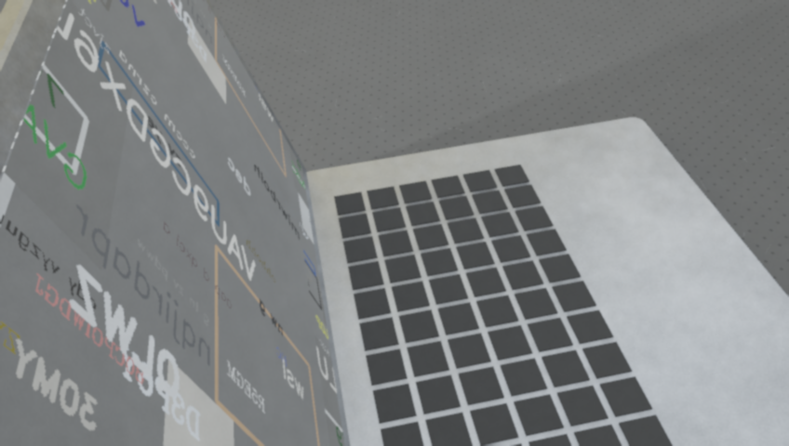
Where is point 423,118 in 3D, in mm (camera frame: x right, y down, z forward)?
(20, -71, 469)

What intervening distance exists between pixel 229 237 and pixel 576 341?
166mm

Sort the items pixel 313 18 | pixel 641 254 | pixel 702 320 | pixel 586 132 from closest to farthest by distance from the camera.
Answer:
pixel 702 320 < pixel 641 254 < pixel 586 132 < pixel 313 18

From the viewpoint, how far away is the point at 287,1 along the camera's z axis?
61.7 cm

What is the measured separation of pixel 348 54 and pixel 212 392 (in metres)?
0.406

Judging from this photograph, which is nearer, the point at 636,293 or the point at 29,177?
the point at 29,177

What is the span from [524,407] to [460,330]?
48mm

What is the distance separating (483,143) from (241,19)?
11.21 inches

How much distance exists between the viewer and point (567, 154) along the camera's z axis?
41.1cm

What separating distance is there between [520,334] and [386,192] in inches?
4.78

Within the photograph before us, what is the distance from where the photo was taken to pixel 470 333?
318 mm

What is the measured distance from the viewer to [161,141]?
0.672ft

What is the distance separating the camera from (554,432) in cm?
27.9

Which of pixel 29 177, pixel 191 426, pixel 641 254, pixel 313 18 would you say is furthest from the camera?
pixel 313 18

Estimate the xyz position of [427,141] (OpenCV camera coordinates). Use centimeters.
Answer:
(2.2, -5.3, 44.9)

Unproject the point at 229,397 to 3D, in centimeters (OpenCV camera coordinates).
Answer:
(-4.4, 4.6, 18.3)

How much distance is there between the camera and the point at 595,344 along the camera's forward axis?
1.016 feet

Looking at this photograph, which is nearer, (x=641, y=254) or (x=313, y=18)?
(x=641, y=254)

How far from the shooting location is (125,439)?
5.12 inches

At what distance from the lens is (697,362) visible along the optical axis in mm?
299

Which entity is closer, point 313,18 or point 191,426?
point 191,426

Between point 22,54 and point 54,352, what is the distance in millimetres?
68

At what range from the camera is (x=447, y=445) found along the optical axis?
0.908 ft
